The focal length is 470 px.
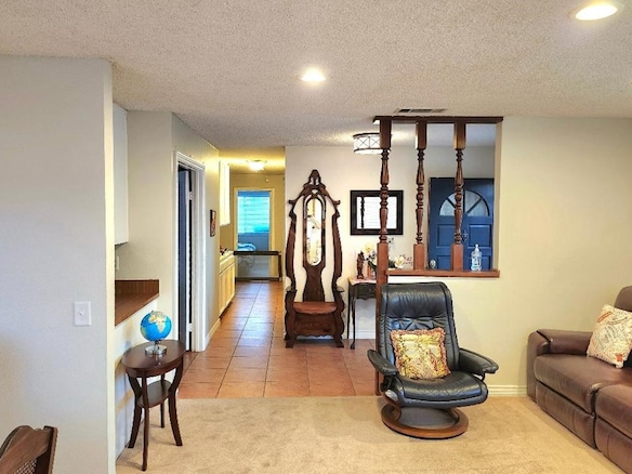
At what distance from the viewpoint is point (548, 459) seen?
303 cm

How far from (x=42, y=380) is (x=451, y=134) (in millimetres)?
4402

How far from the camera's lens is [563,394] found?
3.45m

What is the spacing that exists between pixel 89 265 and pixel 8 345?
1.93 feet

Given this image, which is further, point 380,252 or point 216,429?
point 380,252

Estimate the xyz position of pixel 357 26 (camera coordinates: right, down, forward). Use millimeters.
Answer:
(182, -918, 2069)

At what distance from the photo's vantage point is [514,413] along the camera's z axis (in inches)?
148

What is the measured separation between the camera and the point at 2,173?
2520mm

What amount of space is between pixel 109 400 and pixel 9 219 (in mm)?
1116

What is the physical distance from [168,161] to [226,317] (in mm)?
3663

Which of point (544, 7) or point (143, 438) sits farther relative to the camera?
point (143, 438)

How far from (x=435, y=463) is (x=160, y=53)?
2.90m

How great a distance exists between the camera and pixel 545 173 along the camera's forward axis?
4.12 meters

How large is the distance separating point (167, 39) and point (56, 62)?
71 centimetres

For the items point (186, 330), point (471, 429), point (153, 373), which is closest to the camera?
point (153, 373)

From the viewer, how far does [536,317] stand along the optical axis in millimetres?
4165

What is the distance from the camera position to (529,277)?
4148 millimetres

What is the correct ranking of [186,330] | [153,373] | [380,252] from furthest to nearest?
[186,330], [380,252], [153,373]

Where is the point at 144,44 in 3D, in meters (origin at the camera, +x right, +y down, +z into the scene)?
(-0.84, -0.94, 2.35)

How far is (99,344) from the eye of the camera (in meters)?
2.61

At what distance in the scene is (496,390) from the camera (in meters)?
4.16

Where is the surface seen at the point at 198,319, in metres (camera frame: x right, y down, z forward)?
(-1.32, 0.93, 5.36)
